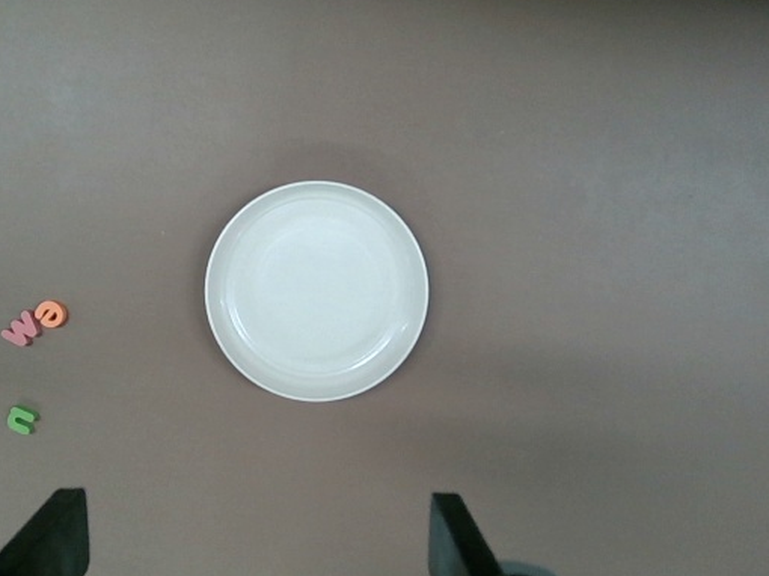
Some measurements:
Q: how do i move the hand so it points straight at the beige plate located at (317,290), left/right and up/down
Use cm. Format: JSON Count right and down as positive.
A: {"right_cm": 2.8, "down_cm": -1.9}
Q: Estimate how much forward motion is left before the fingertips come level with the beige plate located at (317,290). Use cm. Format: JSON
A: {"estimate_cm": 37.9}
